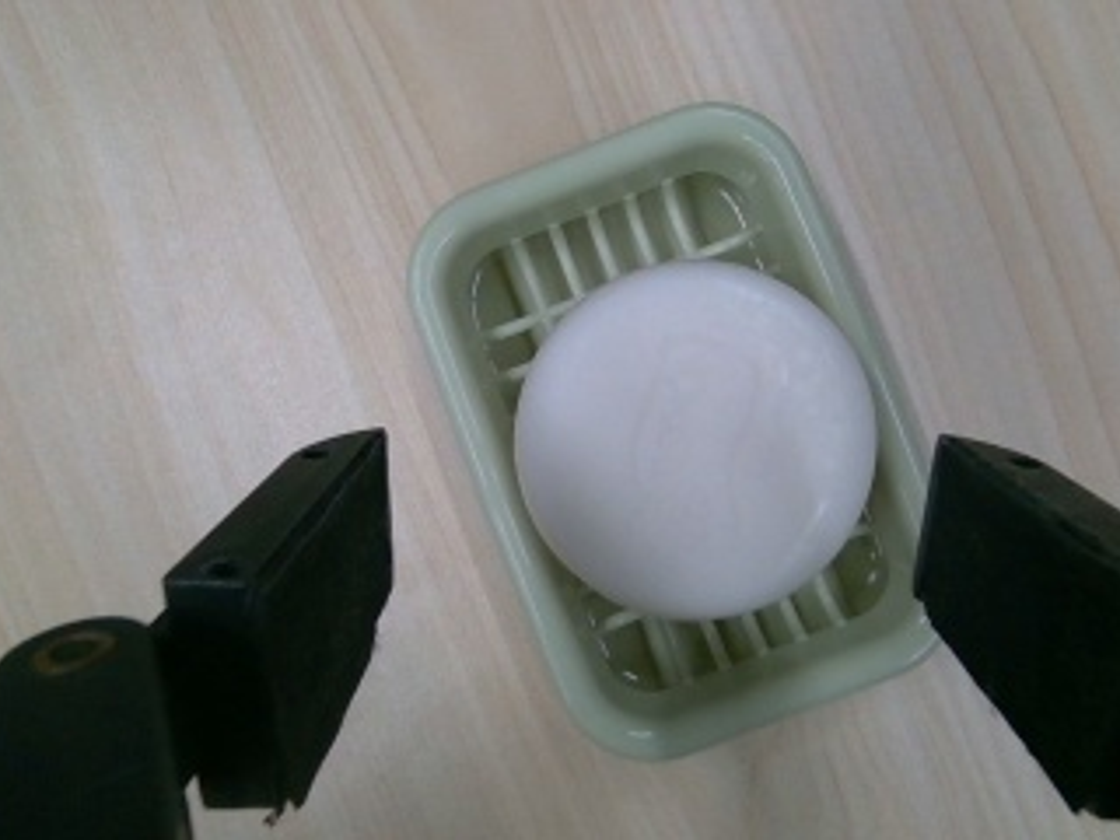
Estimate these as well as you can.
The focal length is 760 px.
- Please compare the round white soap and the pale green soap dish and say which is nearer to the camera.
- Should be the round white soap.
- How far should the jaws open to grab the round white soap? Answer in millimetres. Roughly is fine.
- About 64 mm across.
- dist the pale green soap dish at (460, 285) to the round white soap at (698, 435)? Answer in millimetres. Roughly is fine.
- Looks like 60 mm.
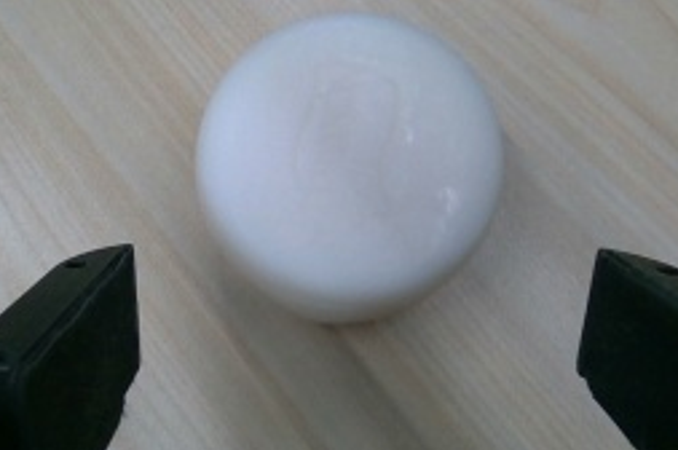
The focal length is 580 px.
- How far should the jaws open to grab the white soap? Answer in millimetres. Roughly is fine.
- About 64 mm across.
